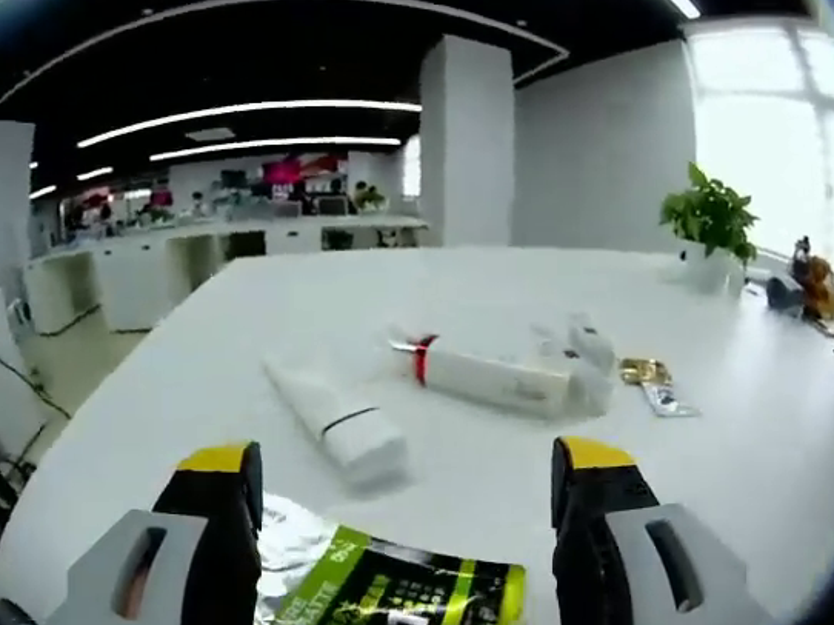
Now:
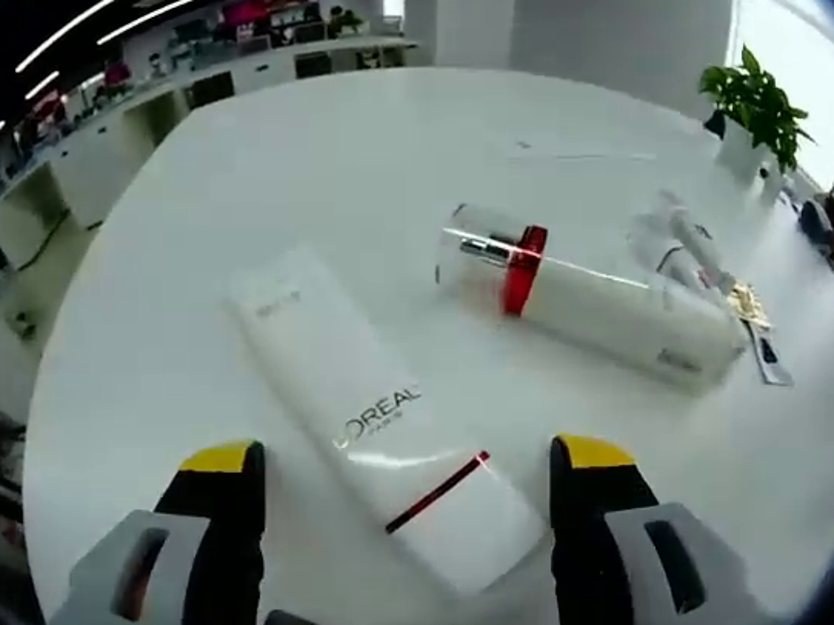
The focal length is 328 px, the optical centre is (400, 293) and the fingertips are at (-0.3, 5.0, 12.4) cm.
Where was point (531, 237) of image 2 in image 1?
[429, 340]
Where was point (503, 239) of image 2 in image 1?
[414, 343]
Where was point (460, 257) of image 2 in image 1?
[392, 356]
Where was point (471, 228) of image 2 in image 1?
[397, 340]
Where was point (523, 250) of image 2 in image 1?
[424, 342]
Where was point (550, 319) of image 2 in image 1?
[442, 383]
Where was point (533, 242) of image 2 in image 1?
[430, 338]
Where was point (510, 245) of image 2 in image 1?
[415, 346]
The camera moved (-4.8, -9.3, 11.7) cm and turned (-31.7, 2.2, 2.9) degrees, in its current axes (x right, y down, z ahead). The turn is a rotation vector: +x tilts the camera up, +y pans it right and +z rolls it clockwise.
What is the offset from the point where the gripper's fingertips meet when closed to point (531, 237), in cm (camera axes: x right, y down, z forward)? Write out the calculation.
In image 1: (429, 340)
Lens distortion: too large to triangulate
Depth ≈ 14.5 cm
Right of the camera ≈ 6.2 cm
Down from the camera ≈ -2.7 cm
Offset = (right, down, depth) − fingertips = (6.2, -2.7, 14.5) − (-0.3, 5.0, 12.4) = (6.5, -7.7, 2.1) cm
Is that point where the fingertips would close? no
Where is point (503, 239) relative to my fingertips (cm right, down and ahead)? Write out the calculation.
In image 1: (414, 343)
Lens distortion: small
Without the rotation = (414, 343) rotated by (31.7, -2.2, -2.9) degrees = (399, 153)
Disparity in x = 399 − 503 = -104 px
Pixels from centre = 399 − 400 = -1 px
Depth = (focal length × move right − pixels from centre × move ahead) / disparity = (328 × (-4.8) − (-1) × 11.7) / (-104) = (-1574.4 − (-11.7)) / (-104) = -1562.7 / (-104) = 15.0 cm
Right of the camera ≈ 5.0 cm
Down from the camera ≈ -2.6 cm
Offset = (right, down, depth) − fingertips = (5.0, -2.6, 15.0) − (-0.3, 5.0, 12.4) = (5.3, -7.6, 2.6) cm
Is that point where the fingertips would close? no
